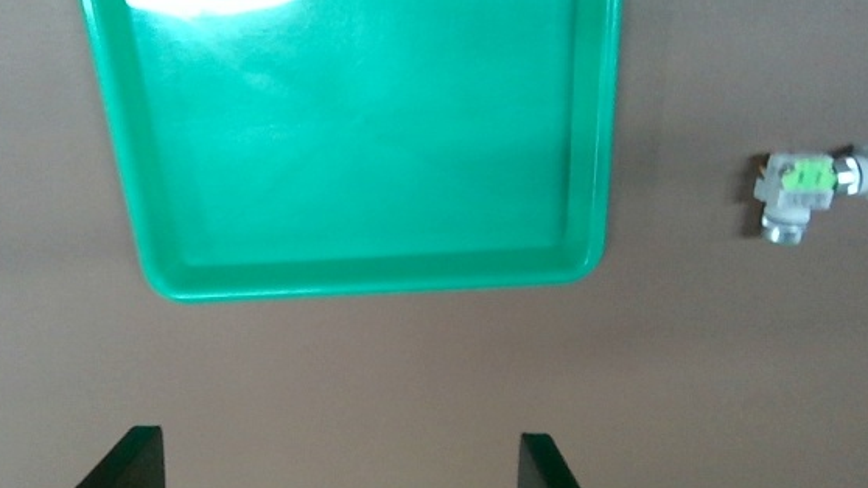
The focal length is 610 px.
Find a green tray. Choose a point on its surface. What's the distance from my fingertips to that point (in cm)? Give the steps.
Where the fingertips would meet: pixel (342, 467), depth ≈ 16.4 cm
Green tray: pixel (360, 101), depth ≈ 41.8 cm
Ahead = object depth - fingertip depth = 41.8 - 16.4 = 25.4 cm
Right of the fingertips ≈ -0.3 cm
Down from the fingertips ≈ -15.8 cm
Distance = √(ahead² + right² + down²) = √(25.4² + (-0.3)² + (-15.8)²) = 29.9 cm
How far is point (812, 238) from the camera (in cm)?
45.5
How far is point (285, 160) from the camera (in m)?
0.434
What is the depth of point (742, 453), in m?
0.530
